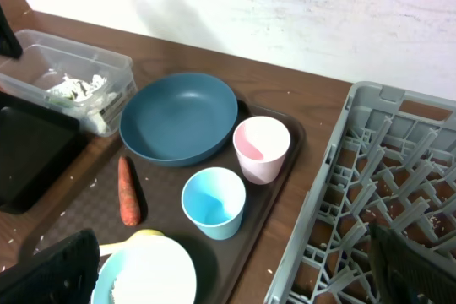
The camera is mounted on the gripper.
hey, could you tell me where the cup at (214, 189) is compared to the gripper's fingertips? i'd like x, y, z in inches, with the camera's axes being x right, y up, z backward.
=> (-0.7, -0.6, -10.6)
